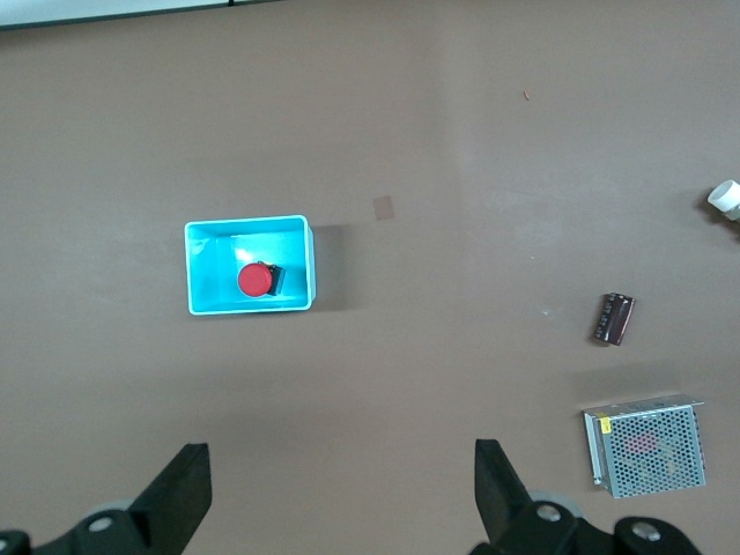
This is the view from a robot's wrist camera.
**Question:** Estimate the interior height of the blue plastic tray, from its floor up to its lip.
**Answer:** 6.8 cm

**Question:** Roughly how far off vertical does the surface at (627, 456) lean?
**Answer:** 87 degrees

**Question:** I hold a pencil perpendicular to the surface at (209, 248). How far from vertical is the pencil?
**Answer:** 83 degrees

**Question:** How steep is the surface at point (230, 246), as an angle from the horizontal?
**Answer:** 2 degrees

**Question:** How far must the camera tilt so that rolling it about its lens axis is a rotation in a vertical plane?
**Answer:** 87 degrees

